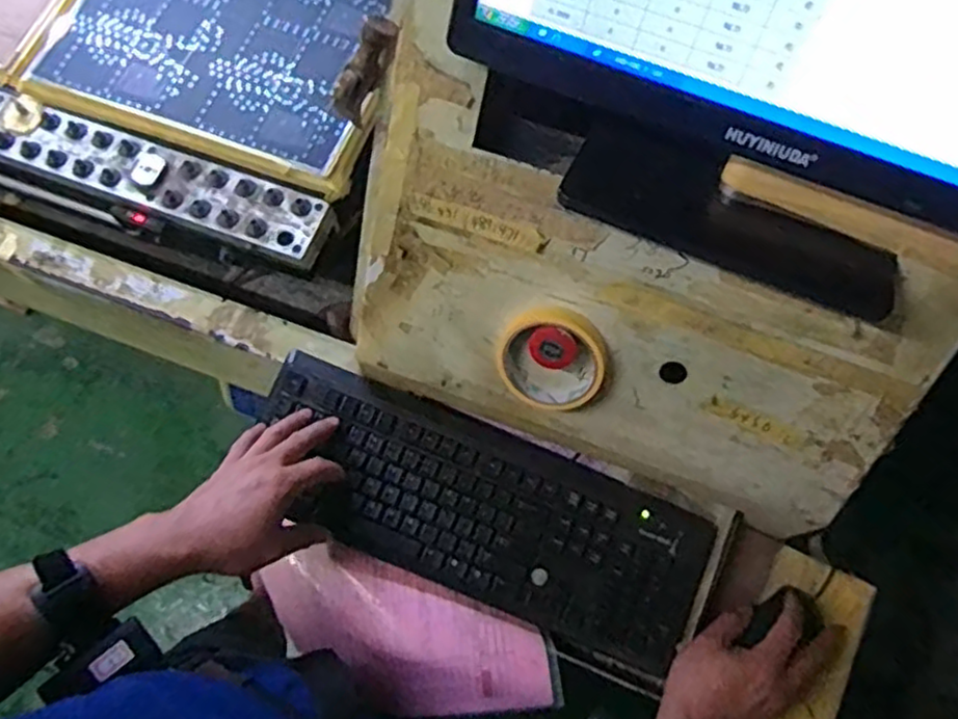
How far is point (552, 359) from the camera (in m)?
0.60
